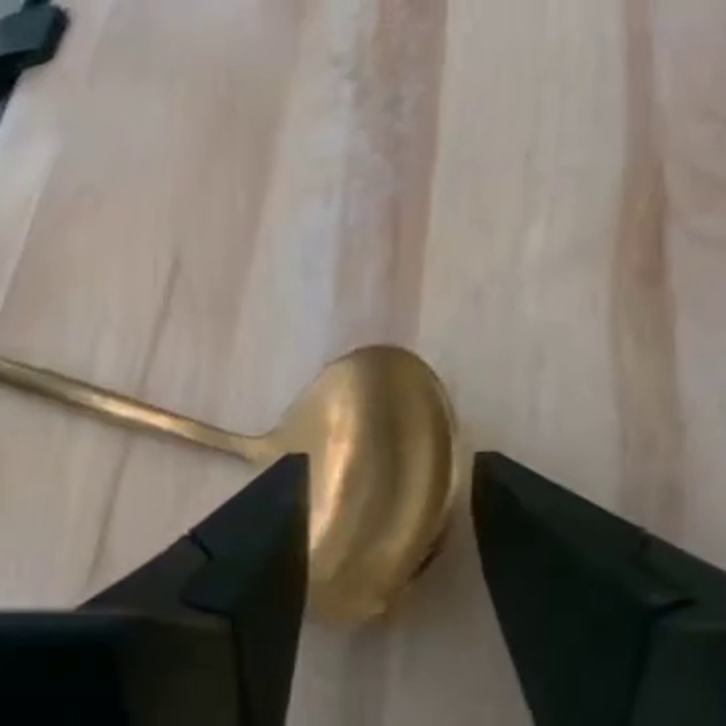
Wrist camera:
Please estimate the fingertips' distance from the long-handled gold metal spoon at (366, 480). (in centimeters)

0.4

